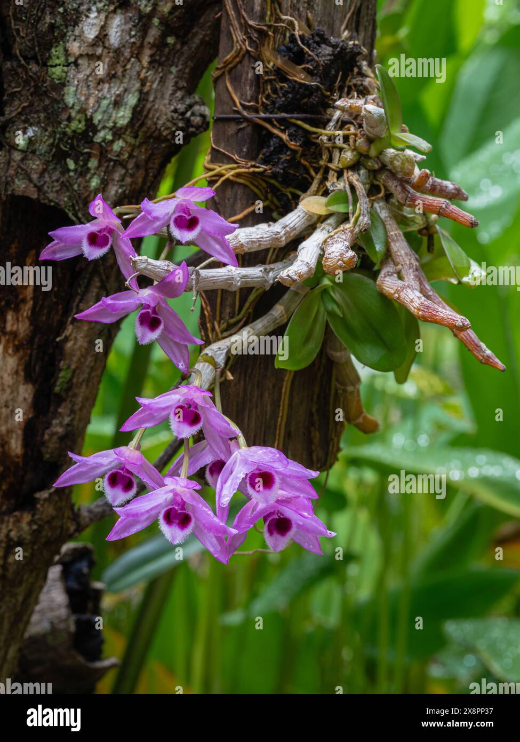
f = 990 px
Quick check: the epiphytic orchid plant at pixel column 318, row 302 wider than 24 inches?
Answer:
no
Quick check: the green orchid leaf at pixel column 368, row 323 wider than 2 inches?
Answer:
no
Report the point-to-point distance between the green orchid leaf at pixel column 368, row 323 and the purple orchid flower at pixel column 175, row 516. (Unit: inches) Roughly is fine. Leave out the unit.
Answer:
6
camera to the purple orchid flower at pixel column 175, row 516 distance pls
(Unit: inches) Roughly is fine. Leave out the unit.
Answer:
20
